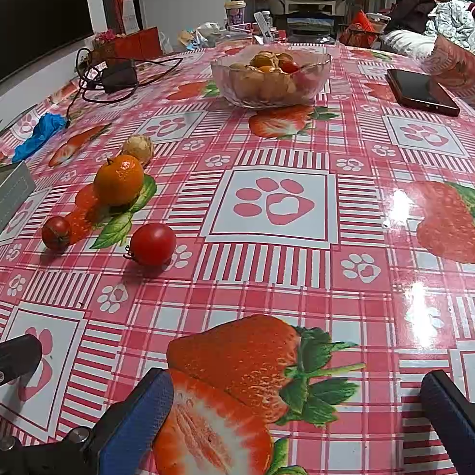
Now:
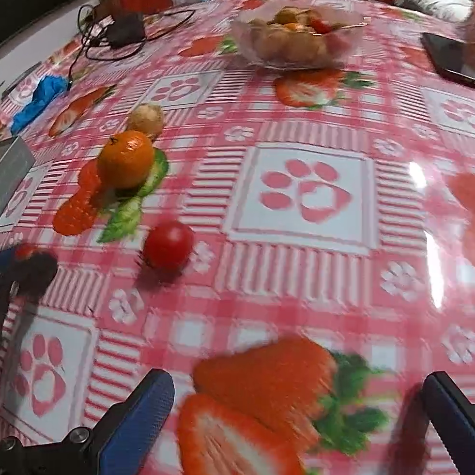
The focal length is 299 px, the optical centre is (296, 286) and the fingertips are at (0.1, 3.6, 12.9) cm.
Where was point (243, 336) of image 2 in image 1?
[216, 318]
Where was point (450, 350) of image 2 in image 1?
[413, 325]
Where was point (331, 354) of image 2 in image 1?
[295, 330]
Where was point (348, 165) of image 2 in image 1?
[313, 180]
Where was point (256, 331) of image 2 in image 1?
[227, 314]
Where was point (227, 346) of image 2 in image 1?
[202, 328]
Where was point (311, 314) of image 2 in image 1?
[277, 298]
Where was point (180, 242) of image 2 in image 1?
[164, 241]
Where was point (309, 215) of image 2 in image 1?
[276, 220]
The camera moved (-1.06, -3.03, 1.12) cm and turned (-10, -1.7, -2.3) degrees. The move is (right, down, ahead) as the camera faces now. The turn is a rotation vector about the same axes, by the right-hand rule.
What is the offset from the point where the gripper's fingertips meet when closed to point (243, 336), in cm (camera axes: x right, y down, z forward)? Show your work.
Same point in image 1: (216, 318)
Lens distortion: small
Corrected for the turn = (216, 318) rotated by (10, 1.7, 2.3) degrees = (225, 263)
Shift in y = 263 − 336 = -73 px
Pixels from centre = 263 − 286 = -23 px
Depth = (focal length × move down − pixels from centre × move ahead) / shift = (299 × (-3.03) − (-23) × 1.12) / (-73) = (-905.97 − (-25.76)) / (-73) = -880.21 / (-73) = 12.1 cm
Right of the camera = (x − centre x) × depth / focal length = (243 − 296) × 12.1 / 299 = -2.1 cm
Down from the camera = (y − centre y) × depth / focal length = (336 − 286) × 12.1 / 299 = 2.0 cm
From the fingertips = (right, down, depth) − fingertips = (-2.1, 2.0, 12.1) − (0.1, 3.6, 12.9) = (-2.2, -1.6, -0.8) cm
Between the fingers? maybe
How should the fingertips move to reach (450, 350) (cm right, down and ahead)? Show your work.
Same point in image 1: (413, 325)
Lens distortion: large, but it mostly cancels out here
Corrected for the turn = (413, 325) rotated by (10, 1.7, 2.3) degrees = (422, 278)
Shift in y = 278 − 350 = -72 px
Pixels from centre = 278 − 286 = -8 px
Depth = (focal length × move down − pixels from centre × move ahead) / shift = (299 × (-3.03) − (-8) × 1.12) / (-72) = (-905.97 − (-8.96)) / (-72) = -897.01 / (-72) = 12.5 cm
Right of the camera ≈ 7.2 cm
Down from the camera ≈ 3.0 cm
From the fingertips = (right, down, depth) − fingertips = (7.2, 3.0, 12.5) − (0.1, 3.6, 12.9) = (7.1, -0.6, -0.4) cm
Between the fingers? no
